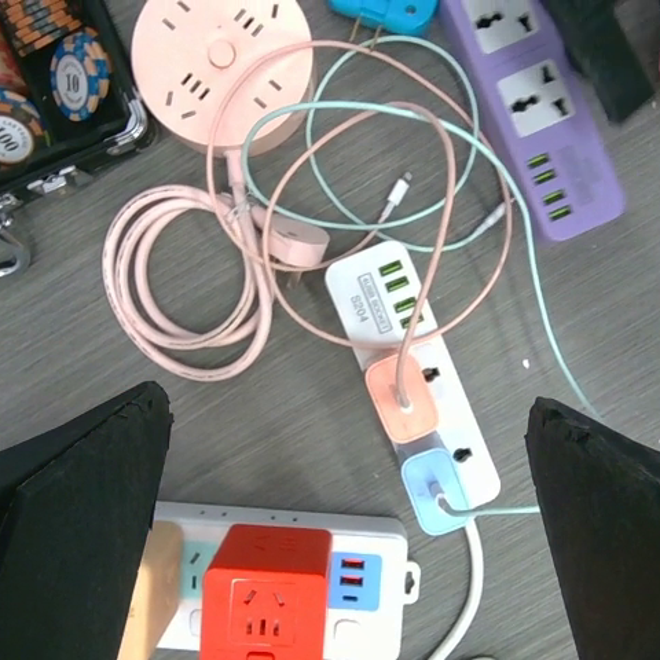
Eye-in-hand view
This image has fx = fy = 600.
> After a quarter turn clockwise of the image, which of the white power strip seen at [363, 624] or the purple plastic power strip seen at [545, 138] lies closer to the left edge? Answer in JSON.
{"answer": "the white power strip"}
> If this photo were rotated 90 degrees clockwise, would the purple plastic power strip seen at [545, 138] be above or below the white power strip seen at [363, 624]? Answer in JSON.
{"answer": "below"}
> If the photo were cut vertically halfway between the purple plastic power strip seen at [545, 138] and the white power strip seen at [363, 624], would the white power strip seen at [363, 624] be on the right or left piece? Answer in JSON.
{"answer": "left"}
